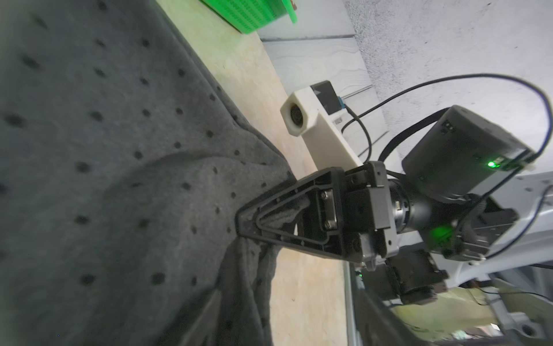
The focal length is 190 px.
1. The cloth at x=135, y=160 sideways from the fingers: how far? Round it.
My estimate is 7 centimeters to the left.
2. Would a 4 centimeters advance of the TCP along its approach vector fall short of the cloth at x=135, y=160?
no
